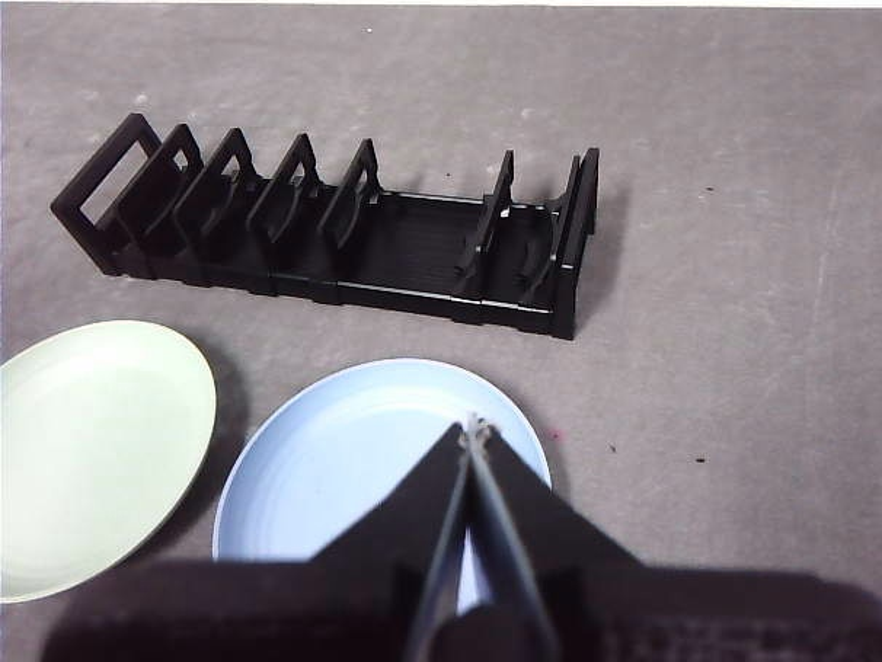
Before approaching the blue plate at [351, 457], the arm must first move 82mm left and 175mm down.
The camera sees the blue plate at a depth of 433mm.
